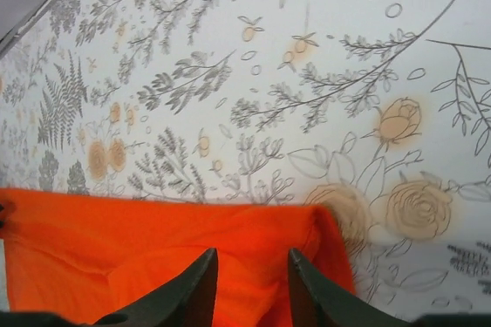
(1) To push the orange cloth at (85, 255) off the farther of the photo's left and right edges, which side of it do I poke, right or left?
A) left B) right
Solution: A
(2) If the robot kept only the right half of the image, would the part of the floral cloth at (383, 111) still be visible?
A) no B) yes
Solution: B
